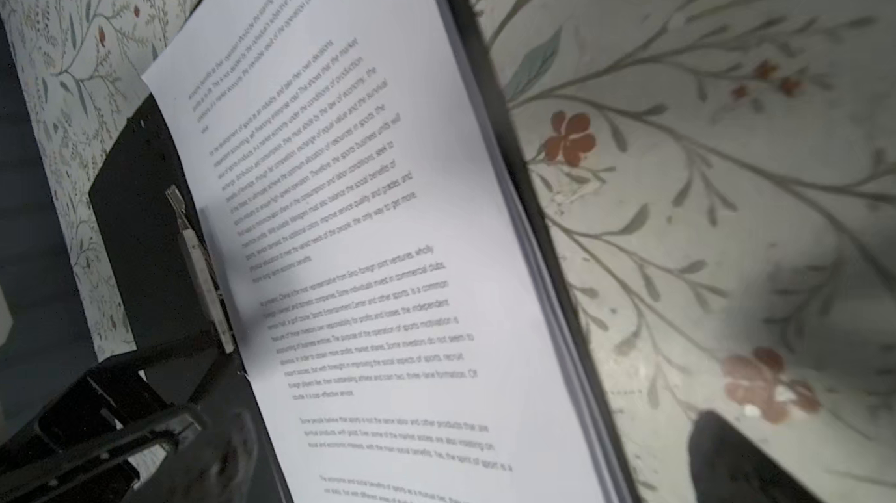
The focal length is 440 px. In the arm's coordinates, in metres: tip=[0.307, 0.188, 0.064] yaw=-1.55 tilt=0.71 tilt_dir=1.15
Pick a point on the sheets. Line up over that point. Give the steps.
Sheets: pixel (386, 246)
Spot straight below the gripper: (574, 333)
Offset right in the image: about -0.081 m
Offset up in the image: about 0.013 m
Image right, in the arm's axes = (cos(yaw), sin(yaw)) = (cos(-1.55), sin(-1.55)) = (0.021, -1.000)
Image up, in the arm's axes = (-sin(yaw), cos(yaw)) = (1.000, 0.021)
Move = offset right * image right + offset up * image up = -0.081 * (0.021, -1.000) + 0.013 * (1.000, 0.021) = (0.011, 0.081) m
New position = tip + move = (0.307, 0.188) + (0.011, 0.081) = (0.318, 0.269) m
Length of the move = sqrt(0.011^2 + 0.081^2) = 0.082 m
Already lined up (within 0.02 m)? 0.082 >= 0.02, so no
